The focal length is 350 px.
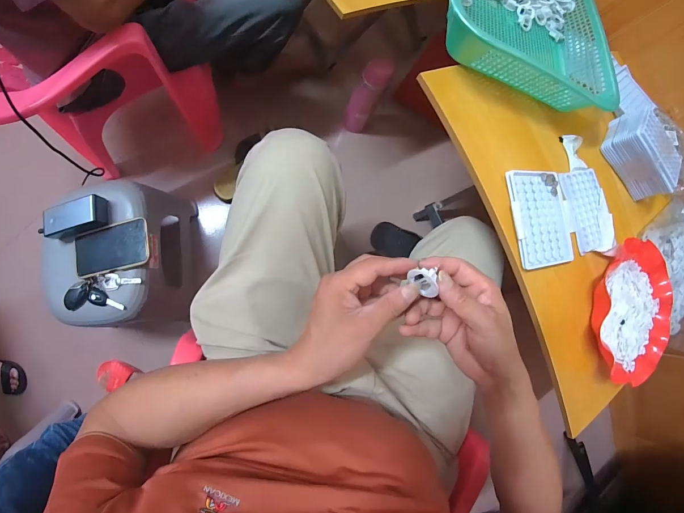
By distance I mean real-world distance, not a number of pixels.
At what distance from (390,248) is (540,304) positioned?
0.52 metres

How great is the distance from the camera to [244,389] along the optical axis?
0.947ft

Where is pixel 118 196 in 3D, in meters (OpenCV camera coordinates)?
(-0.410, -0.112, 0.536)

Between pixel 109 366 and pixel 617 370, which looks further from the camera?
pixel 109 366

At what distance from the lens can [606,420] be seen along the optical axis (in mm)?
977

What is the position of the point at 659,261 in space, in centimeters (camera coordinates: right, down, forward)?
(53.6, 0.2, 40.8)

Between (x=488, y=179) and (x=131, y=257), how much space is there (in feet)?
1.79

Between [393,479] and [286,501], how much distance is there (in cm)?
10.2

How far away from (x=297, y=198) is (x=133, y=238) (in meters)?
0.32

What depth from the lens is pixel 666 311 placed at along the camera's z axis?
41.1 centimetres

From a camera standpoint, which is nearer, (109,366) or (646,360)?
(646,360)

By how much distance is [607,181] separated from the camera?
47.1 cm

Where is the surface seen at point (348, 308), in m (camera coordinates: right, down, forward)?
(0.005, 0.044, 0.298)

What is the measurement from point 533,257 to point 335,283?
274 mm

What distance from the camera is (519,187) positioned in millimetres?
408

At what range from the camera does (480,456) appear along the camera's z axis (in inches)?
15.68

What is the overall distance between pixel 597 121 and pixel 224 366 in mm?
688

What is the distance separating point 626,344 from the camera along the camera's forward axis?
400 millimetres

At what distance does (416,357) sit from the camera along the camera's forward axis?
0.45 m

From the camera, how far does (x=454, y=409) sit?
430mm
